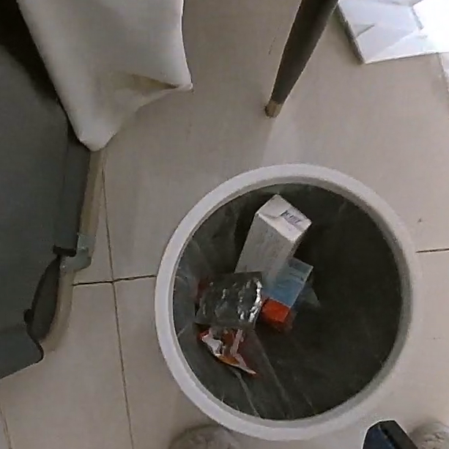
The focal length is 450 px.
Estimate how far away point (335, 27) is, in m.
0.627
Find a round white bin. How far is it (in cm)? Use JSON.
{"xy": [345, 349], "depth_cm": 47.7}
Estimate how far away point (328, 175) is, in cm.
37.9
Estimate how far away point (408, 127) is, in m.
0.627
